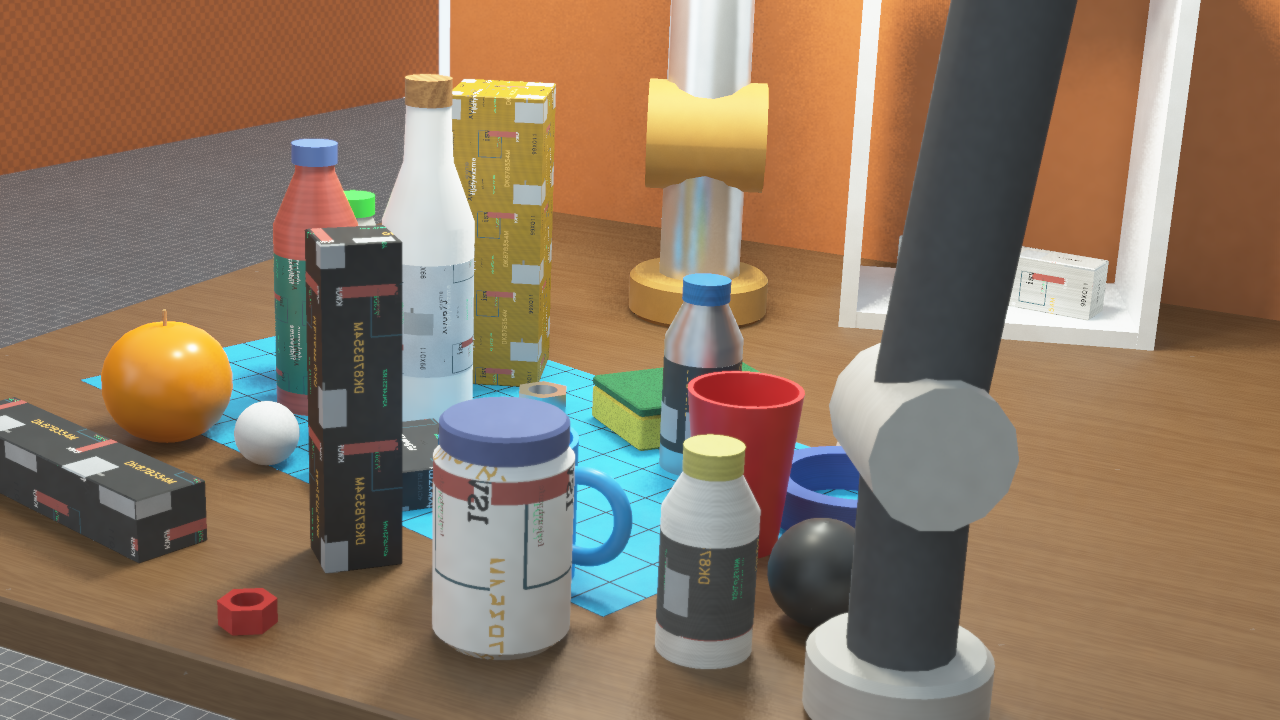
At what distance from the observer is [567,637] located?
88.8cm

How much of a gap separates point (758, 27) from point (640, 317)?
371mm

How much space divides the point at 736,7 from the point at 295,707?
74.7 cm

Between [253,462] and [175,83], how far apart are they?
454.7cm

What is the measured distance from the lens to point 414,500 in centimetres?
103.5

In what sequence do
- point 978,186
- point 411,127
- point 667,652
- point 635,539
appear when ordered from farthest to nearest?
1. point 411,127
2. point 635,539
3. point 667,652
4. point 978,186

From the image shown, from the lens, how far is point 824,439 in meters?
1.184

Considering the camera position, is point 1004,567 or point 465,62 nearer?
point 1004,567

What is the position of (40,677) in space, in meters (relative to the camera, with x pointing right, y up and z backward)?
(-0.735, -0.389, -2.157)

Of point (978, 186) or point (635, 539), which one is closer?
point (978, 186)

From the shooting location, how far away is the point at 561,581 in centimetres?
86.2

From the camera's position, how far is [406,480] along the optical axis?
1.029m

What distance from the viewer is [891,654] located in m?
0.792

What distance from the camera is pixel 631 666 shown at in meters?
0.861

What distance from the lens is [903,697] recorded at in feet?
2.548

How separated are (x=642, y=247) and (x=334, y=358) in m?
0.787

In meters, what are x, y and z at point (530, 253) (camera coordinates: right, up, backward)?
(-0.077, 0.075, -1.232)
